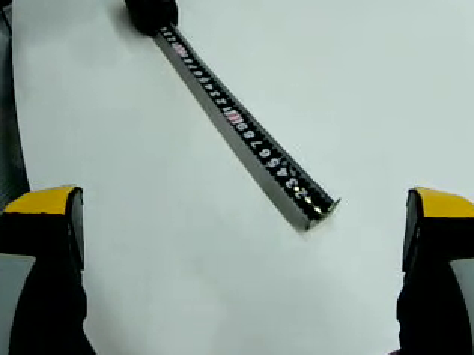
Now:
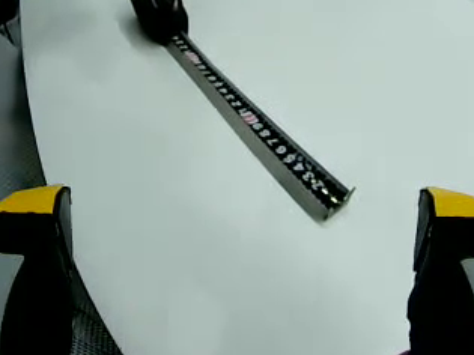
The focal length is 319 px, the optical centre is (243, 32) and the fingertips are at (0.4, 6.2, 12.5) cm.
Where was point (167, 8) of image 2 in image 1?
out of view
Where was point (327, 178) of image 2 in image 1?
[311, 186]
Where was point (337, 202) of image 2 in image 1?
[321, 213]
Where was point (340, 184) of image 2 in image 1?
[325, 193]
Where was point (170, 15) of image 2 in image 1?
[159, 6]
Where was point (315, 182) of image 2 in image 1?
[298, 190]
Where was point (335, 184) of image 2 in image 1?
[320, 193]
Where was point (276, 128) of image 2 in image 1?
[261, 130]
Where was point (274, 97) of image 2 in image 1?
[261, 95]
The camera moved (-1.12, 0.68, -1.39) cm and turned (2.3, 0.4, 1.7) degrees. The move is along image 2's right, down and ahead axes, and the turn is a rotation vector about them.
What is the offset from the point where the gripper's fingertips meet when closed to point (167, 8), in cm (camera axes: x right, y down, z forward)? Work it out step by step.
Match in image 1: out of view, so can't triangulate
Depth by eye ≈ 33.0 cm
Right of the camera ≈ -8.1 cm
Down from the camera ≈ -2.6 cm
From the fingertips = (right, down, depth) - fingertips = (-8.1, -2.6, 33.0) - (0.4, 6.2, 12.5) = (-8.5, -8.8, 20.5) cm
Between the fingers? no
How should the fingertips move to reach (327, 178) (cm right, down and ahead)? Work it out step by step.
Match in image 1: (311, 186)
Lens distortion: noticeable, but triangulation still works here
With the camera's turn undone = (311, 186) rotated by (-2.3, -0.4, -1.7) degrees = (315, 200)
Parallax in y = 200 - 178 = 22 px
Pixels from centre = 200 - 32 = 168 px
Depth = (focal length · move down - pixels from centre · move ahead) / parallax = (319 · 0.68 - 168 · (-1.39)) / 22 = (216.92 - (-233.52)) / 22 = 450.44 / 22 = 20.5 cm
Right of the camera ≈ 5.9 cm
Down from the camera ≈ 10.4 cm
From the fingertips = (right, down, depth) - fingertips = (5.9, 10.4, 20.5) - (0.4, 6.2, 12.5) = (5.5, 4.2, 8.0) cm
Between the fingers? no
